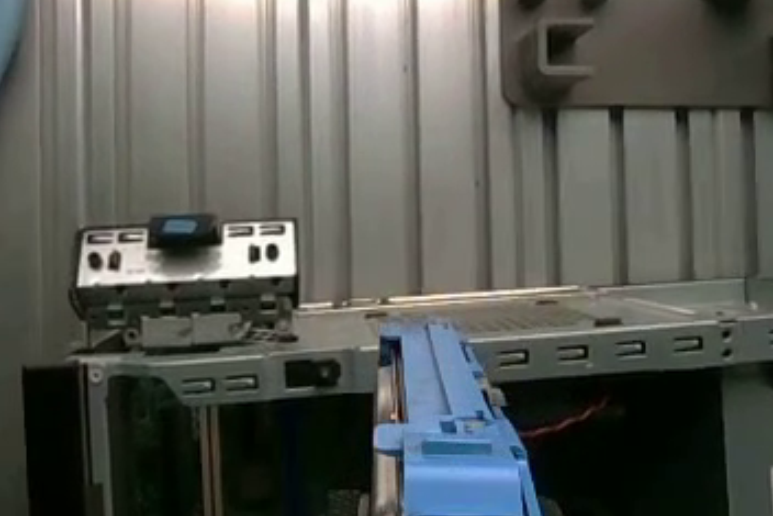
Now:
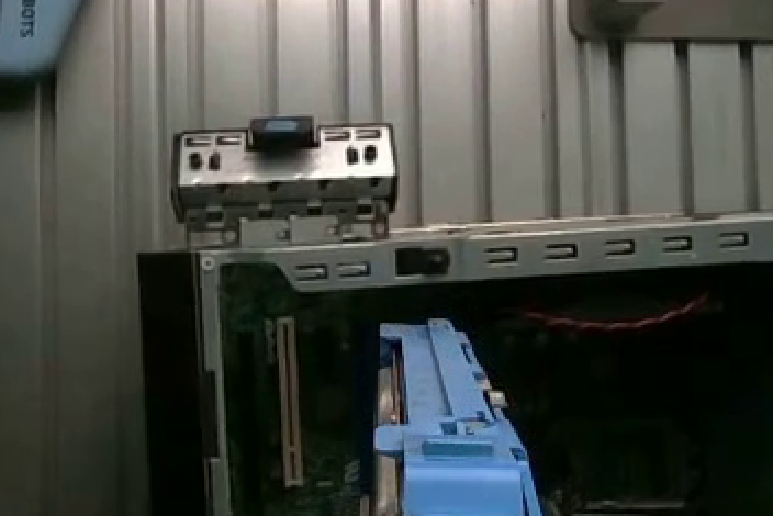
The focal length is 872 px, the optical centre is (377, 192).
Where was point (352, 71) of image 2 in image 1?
[281, 140]
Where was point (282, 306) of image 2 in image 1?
hidden
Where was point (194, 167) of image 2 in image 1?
[93, 267]
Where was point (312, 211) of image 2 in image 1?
[215, 309]
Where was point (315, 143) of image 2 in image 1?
[218, 240]
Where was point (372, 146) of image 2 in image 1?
[274, 243]
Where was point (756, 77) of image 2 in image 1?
[692, 143]
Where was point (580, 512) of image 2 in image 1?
out of view
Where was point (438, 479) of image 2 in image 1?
on the gripper
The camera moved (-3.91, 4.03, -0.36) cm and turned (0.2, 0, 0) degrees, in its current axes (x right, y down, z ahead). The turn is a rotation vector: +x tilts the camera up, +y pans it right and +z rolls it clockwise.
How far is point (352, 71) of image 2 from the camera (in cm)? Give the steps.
Match in image 1: (281, 140)
Lens distortion: small
With the camera's turn undone = (281, 140) rotated by (-0.2, 0, 0) degrees = (281, 143)
Shift in y = 143 − 71 = 72 px
Pixels from centre = 143 − 192 = -49 px
Depth = (focal length × move down − pixels from centre × move ahead) ÷ shift = (872 × 4.03 − (-49) × (-0.36)) ÷ 72 = (3514.16 − 17.64) ÷ 72 = 3496.52 ÷ 72 = 48.6 cm
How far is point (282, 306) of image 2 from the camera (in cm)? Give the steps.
Match in image 1: hidden, so can't triangulate
Estimated depth ≈ 45.8 cm
